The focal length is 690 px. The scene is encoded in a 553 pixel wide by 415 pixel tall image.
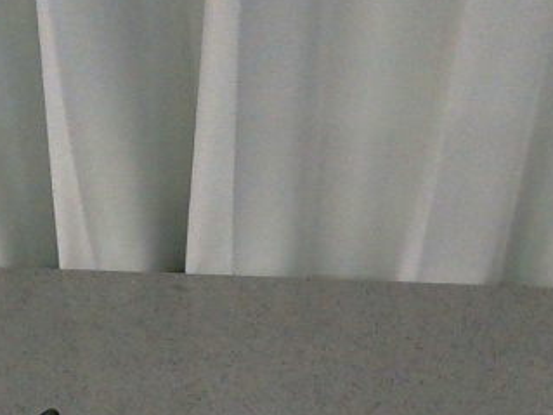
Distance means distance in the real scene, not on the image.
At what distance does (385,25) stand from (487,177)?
0.519ft

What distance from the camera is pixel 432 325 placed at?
596 millimetres

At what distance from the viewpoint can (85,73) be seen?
0.56 meters

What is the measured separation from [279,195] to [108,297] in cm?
18.1

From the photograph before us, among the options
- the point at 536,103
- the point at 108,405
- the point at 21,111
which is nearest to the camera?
the point at 108,405

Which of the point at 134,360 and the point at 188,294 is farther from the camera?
the point at 188,294

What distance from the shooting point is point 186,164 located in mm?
641

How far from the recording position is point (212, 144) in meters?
0.58

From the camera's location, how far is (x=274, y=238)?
643 millimetres

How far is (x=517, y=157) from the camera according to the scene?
599mm

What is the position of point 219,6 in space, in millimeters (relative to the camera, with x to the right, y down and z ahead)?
(-41, -145, 524)

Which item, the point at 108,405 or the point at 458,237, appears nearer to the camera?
the point at 108,405

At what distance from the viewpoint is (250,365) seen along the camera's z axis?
537 millimetres

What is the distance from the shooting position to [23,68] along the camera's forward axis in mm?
604

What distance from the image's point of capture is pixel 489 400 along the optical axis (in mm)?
501

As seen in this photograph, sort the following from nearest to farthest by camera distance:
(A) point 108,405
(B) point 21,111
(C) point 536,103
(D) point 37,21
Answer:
1. (A) point 108,405
2. (D) point 37,21
3. (C) point 536,103
4. (B) point 21,111

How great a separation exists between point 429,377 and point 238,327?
0.17m

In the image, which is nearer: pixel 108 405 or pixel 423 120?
pixel 108 405

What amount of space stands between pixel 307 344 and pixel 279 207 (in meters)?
0.13

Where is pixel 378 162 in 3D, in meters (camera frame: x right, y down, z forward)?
(0.090, -0.039, 0.619)

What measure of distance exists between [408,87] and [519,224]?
17.6 centimetres

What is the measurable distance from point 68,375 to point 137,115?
0.22m

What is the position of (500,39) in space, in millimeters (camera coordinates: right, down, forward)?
(174, -129, 552)
